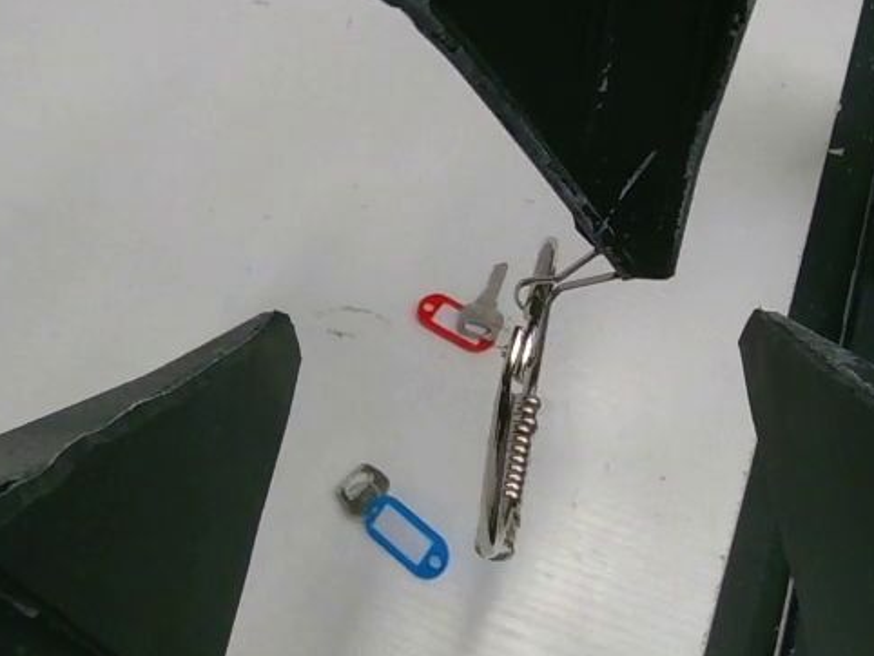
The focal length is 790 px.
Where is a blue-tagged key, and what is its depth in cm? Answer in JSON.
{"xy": [405, 535], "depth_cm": 38.4}
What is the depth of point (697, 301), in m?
0.465
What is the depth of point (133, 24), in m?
0.560
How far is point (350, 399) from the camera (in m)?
0.421
